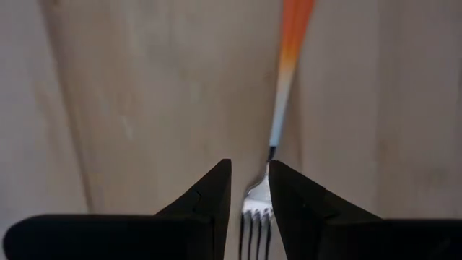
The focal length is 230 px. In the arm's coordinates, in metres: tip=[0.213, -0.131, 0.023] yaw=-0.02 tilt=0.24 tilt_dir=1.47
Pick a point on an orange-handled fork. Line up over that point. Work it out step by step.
Orange-handled fork: at (289, 65)
Spot straight below the gripper: (247, 156)
Offset right in the image: about 0.024 m
Offset up in the image: about 0.054 m
Image right, in the arm's axes = (cos(yaw), sin(yaw)) = (cos(-0.02), sin(-0.02)) = (1.000, -0.020)
Image up, in the arm's axes = (-sin(yaw), cos(yaw)) = (0.020, 1.000)
Move = offset right * image right + offset up * image up = 0.024 * (1.000, -0.020) + 0.054 * (0.020, 1.000) = (0.025, 0.054) m
New position = tip + move = (0.213, -0.131) + (0.025, 0.054) = (0.238, -0.077) m
Length of the move = sqrt(0.025^2 + 0.054^2) = 0.060 m
Lined up to begin with (within 0.02 m)? 0.060 >= 0.02, so no
